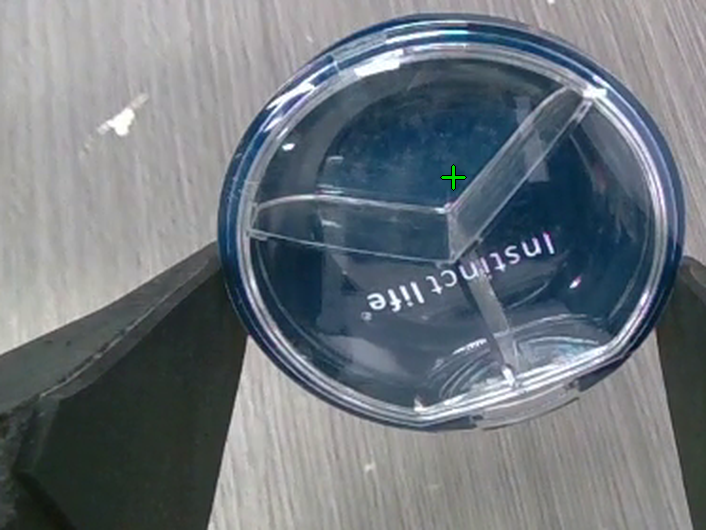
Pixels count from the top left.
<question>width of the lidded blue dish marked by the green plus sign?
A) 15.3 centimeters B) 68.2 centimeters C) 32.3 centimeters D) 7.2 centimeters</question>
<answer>D</answer>
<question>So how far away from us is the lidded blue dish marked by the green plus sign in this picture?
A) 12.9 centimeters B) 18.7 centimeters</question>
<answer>A</answer>
